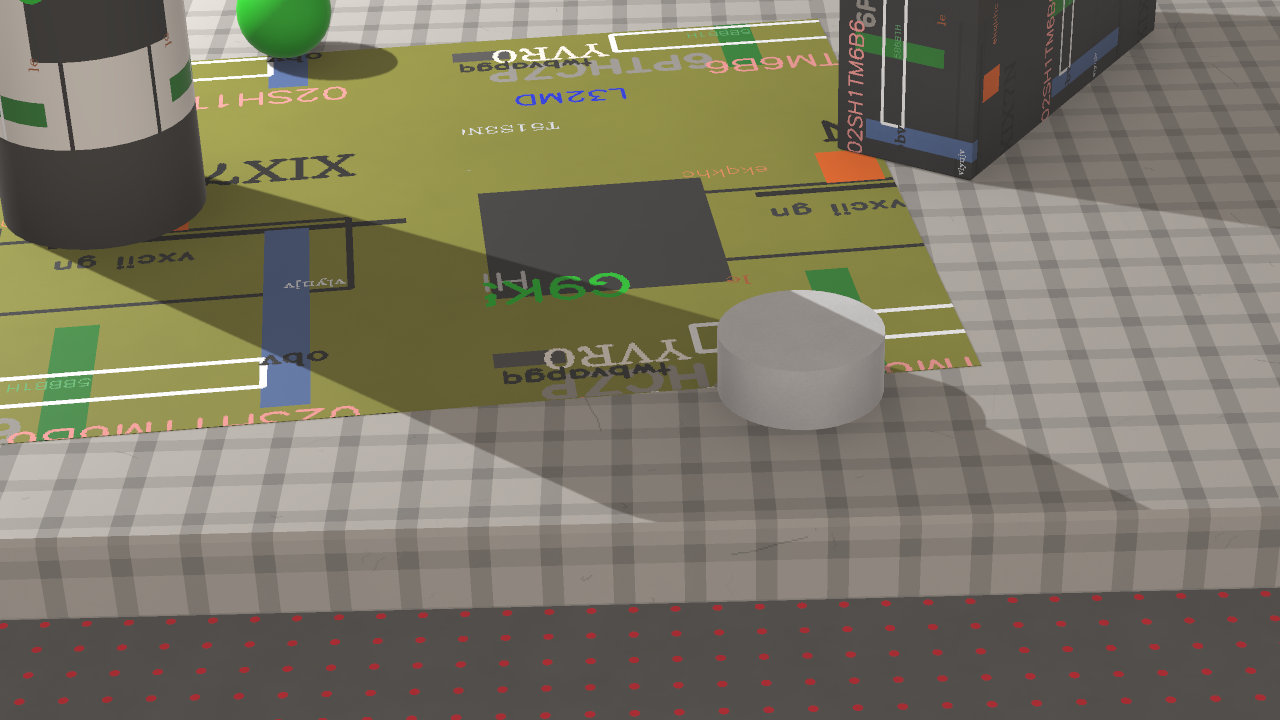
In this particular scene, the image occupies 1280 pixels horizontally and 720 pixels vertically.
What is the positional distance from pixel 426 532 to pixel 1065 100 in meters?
0.381

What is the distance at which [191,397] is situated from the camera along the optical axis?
840 mm

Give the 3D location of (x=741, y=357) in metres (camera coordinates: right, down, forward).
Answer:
(0.032, -0.001, 0.810)

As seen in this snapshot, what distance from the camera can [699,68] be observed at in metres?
1.067

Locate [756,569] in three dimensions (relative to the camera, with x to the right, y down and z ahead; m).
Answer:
(0.035, 0.063, 0.775)

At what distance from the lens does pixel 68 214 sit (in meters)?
0.929

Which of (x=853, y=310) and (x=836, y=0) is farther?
(x=836, y=0)

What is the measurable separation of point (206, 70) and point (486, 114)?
131 millimetres

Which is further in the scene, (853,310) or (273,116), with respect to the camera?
(273,116)

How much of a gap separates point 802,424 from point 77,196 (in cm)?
29.0

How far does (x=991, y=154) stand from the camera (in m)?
0.976

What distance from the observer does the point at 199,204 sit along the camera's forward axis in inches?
37.79

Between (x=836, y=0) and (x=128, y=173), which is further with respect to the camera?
(x=836, y=0)

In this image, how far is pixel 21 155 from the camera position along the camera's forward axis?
0.923 m

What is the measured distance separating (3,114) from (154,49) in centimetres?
6.0

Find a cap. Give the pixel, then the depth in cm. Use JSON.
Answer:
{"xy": [800, 359], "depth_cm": 80.8}

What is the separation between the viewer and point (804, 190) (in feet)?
3.162

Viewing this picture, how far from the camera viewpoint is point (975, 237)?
0.927 m
